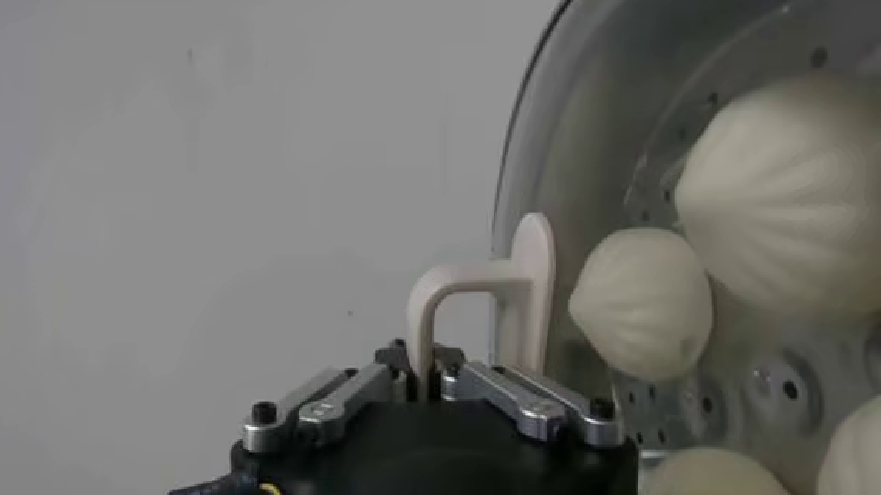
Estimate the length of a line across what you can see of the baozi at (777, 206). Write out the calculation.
Real size: about 7.3 cm
Edges: (777, 84), (777, 313)
Apparent size = 313 - 84 = 229 px
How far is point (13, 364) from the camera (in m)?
0.481
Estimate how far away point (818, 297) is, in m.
0.151
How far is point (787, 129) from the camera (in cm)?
14.7
